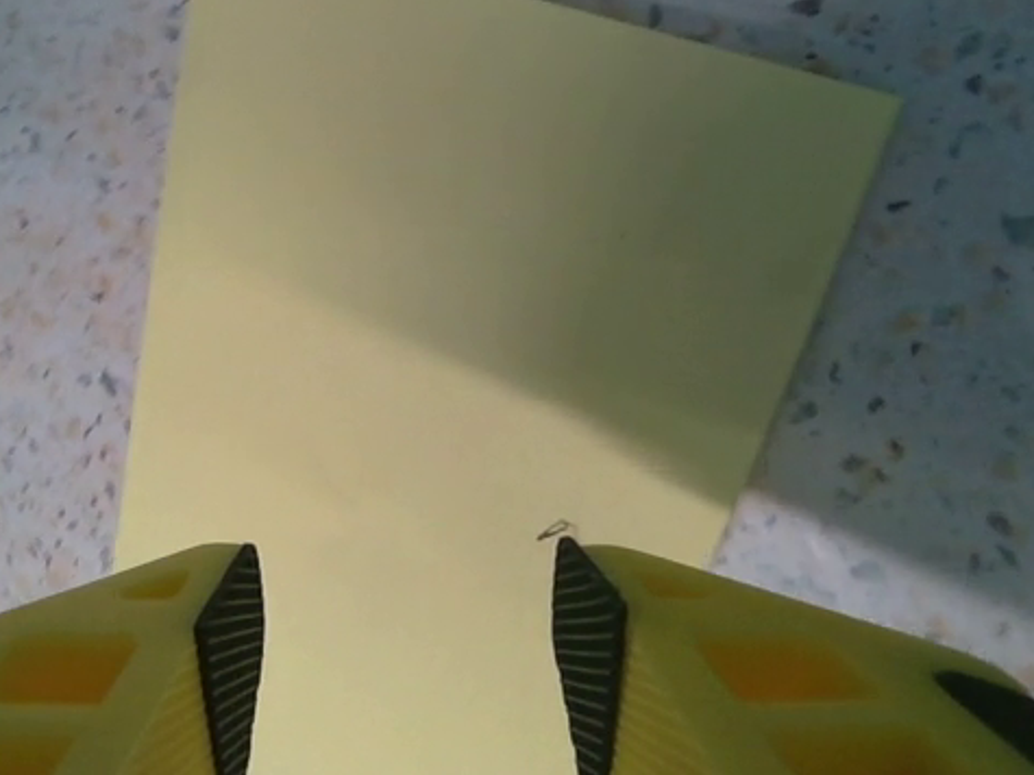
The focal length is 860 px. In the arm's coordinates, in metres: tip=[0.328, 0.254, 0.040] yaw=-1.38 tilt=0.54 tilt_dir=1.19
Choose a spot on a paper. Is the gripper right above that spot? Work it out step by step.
Paper: at (482, 305)
Where the gripper would land: (508, 478)
Offset right in the image: about -0.003 m
Offset up in the image: about 0.024 m
Image right, in the arm's axes = (cos(yaw), sin(yaw)) = (cos(-1.38), sin(-1.38)) = (0.190, -0.982)
Image up, in the arm's axes = (-sin(yaw), cos(yaw)) = (0.982, 0.190)
Move = offset right * image right + offset up * image up = -0.003 * (0.190, -0.982) + 0.024 * (0.982, 0.190) = (0.023, 0.008) m
New position = tip + move = (0.328, 0.254) + (0.023, 0.008) = (0.351, 0.262) m
Distance to move = sqrt(0.023^2 + 0.008^2) = 0.024 m
Lined up (within 0.02 m)? 0.024 >= 0.02, so no
